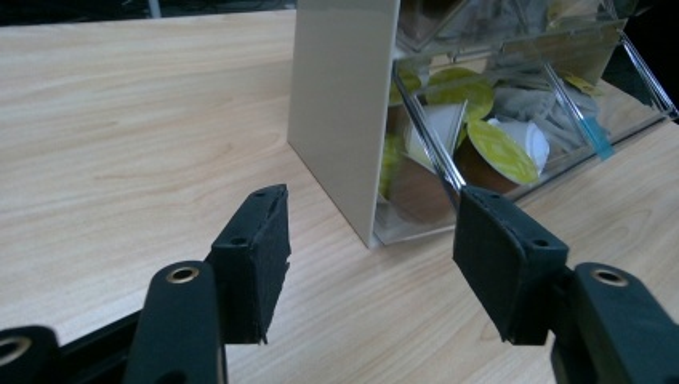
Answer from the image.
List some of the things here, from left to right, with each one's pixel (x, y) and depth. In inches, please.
- white creamer cup: [441, 119], 8.3 in
- clear acrylic storage organizer: [516, 117], 10.8 in
- white creamer cup: [527, 135], 9.0 in

